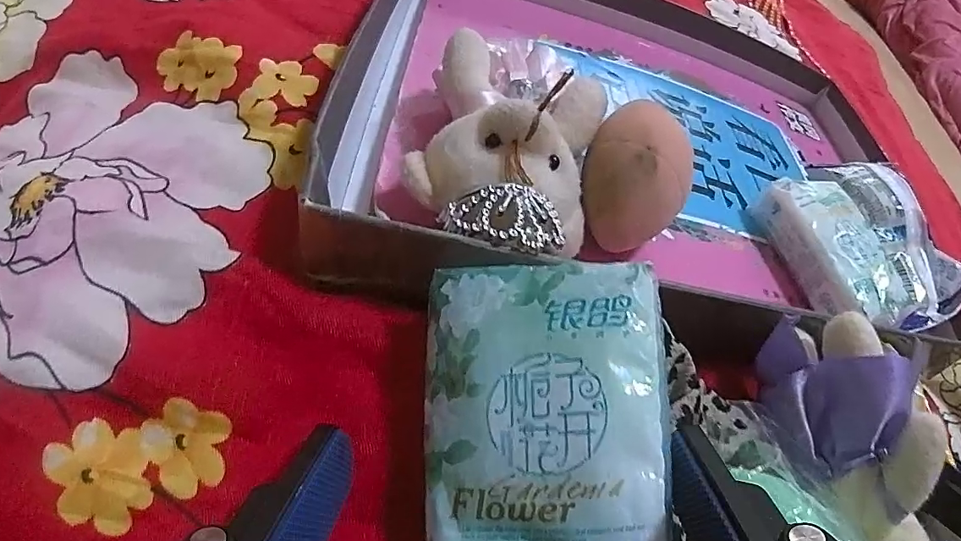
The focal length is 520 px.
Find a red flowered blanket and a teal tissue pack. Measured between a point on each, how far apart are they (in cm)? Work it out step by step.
Red flowered blanket: pixel (87, 346), depth ≈ 9.4 cm
Teal tissue pack: pixel (547, 392), depth ≈ 10.5 cm
Gap across the image ≈ 10.9 cm
Depth gap = 10.5 − 9.4 = 1.1 cm
Total distance = √(gap across the image² + depth gap²) = √(10.9² + 1.1²) = 11.0 cm
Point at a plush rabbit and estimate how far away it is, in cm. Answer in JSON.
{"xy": [501, 140], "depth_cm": 14.2}
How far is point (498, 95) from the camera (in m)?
0.16
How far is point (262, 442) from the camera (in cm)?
11.3
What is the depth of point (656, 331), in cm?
11.0
